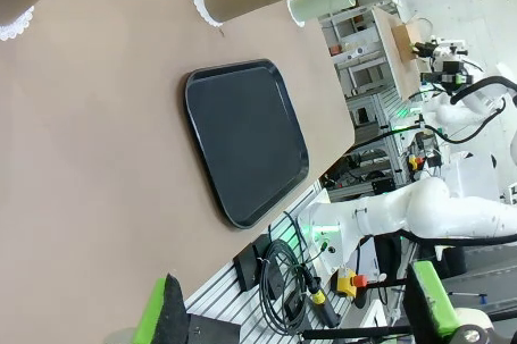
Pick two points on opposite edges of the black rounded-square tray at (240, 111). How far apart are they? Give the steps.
Actual span ≈ 26.4 cm
Edge pixels: (223, 66), (272, 205)
Apparent span = √((272 - 223)² + (205 - 66)²) = 147 px
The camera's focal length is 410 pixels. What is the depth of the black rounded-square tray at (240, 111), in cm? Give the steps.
Distance = focal length · actual span / apparent span = 410 · 26.4 / 147 = 73.6 cm
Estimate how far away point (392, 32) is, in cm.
254.2
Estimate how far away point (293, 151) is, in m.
0.868
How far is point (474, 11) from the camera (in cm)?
427.2
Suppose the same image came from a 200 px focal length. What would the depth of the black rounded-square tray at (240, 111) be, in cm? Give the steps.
Distance = focal length · actual span / apparent span = 200 · 26.4 / 147 = 35.9 cm
